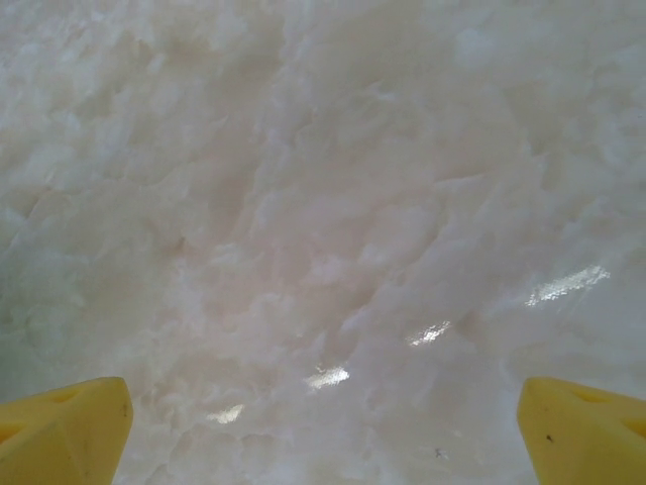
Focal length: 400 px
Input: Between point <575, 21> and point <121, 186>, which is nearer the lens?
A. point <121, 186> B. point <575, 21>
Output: B
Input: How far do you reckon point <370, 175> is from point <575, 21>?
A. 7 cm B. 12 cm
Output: B
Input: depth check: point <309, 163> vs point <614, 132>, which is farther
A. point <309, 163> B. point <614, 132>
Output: A
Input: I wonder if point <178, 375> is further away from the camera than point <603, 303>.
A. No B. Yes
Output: B
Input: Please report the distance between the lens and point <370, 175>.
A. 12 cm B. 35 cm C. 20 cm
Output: C
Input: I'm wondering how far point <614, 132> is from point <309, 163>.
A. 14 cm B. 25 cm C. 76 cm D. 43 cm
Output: A
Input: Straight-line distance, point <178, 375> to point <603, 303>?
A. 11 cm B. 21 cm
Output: B
